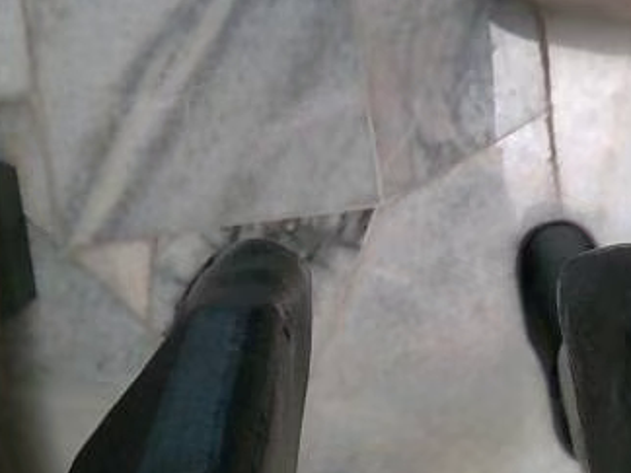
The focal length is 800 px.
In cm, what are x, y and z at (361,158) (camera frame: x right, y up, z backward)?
(3.8, 6.3, -63.7)

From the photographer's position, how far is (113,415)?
2.68 inches

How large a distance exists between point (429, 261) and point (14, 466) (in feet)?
1.158

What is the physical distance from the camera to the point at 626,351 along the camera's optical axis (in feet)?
0.243

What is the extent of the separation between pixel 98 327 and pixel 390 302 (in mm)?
256

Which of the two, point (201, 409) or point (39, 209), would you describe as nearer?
point (201, 409)

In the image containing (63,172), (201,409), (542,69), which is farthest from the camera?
(63,172)

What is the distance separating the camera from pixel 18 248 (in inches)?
26.40

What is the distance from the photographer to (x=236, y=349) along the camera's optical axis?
71mm

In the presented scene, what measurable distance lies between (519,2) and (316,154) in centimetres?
19.9

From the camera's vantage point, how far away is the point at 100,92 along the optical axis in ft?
2.219

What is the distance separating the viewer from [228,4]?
0.646 meters

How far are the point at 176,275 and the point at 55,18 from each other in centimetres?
23.8

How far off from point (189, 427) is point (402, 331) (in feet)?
1.950

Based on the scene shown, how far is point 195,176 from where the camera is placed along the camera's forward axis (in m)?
0.668

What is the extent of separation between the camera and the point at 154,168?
674 mm

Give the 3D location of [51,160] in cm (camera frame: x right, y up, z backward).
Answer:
(-22.3, 6.5, -69.2)

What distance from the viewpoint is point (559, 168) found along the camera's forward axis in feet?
1.990

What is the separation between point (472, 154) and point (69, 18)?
35.5 centimetres

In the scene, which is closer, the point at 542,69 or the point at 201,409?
the point at 201,409

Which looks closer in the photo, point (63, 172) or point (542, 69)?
point (542, 69)

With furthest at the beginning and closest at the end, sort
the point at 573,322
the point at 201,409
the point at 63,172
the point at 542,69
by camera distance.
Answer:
the point at 63,172
the point at 542,69
the point at 573,322
the point at 201,409

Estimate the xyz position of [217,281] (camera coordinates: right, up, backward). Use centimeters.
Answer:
(-1.0, -0.5, -8.5)
